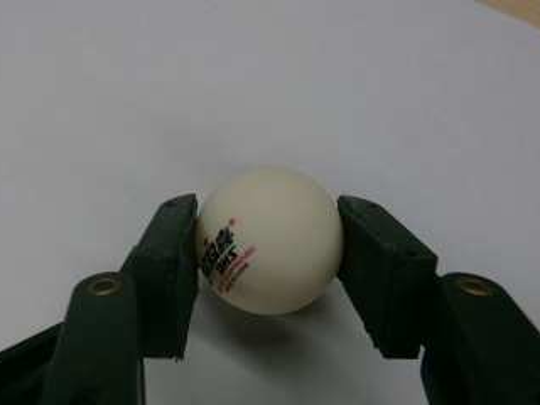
the surface at (142, 299)–the surface at (530, 132) distance - 17.4 centimetres
the surface at (476, 265) depth from viewpoint - 13.3 centimetres
distance the surface at (0, 260) to the surface at (476, 265) - 15.6 centimetres
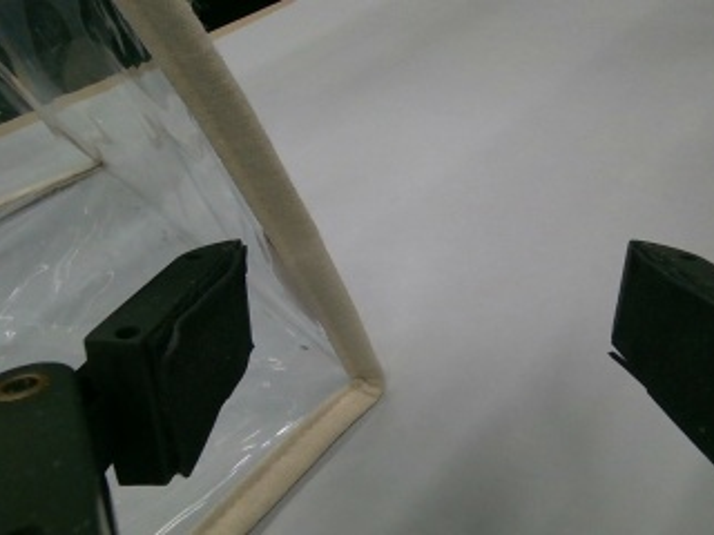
the surface at (326, 516)–the surface at (523, 134) distance - 20.0 centimetres
the surface at (514, 489) depth from viewpoint - 12.7 centimetres
distance the surface at (545, 264) to the surface at (594, 281) - 1.9 centimetres
